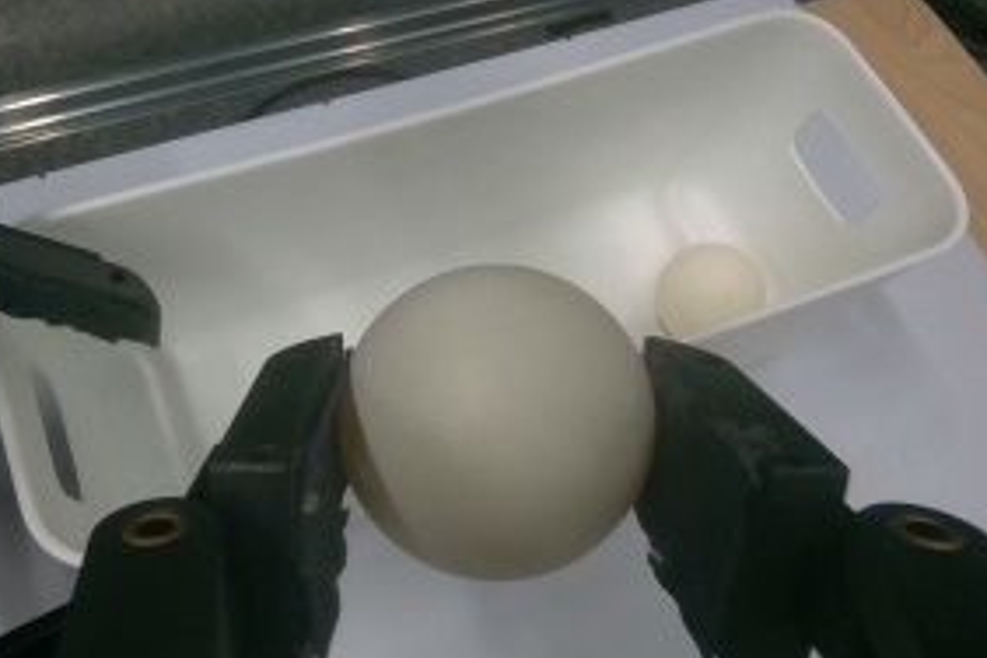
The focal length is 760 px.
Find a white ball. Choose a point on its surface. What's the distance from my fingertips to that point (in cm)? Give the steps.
Where the fingertips would meet: at (475, 404), depth ≈ 11.2 cm
White ball: at (712, 285), depth ≈ 27.7 cm
Ahead = object depth - fingertip depth = 27.7 - 11.2 = 16.5 cm
Right of the fingertips ≈ 10.0 cm
Down from the fingertips ≈ -3.4 cm
Straight-line distance = √(ahead² + right² + down²) = √(16.5² + 10.0² + (-3.4)²) = 19.6 cm
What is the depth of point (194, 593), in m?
0.060
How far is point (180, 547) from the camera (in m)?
0.066
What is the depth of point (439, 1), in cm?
124.1
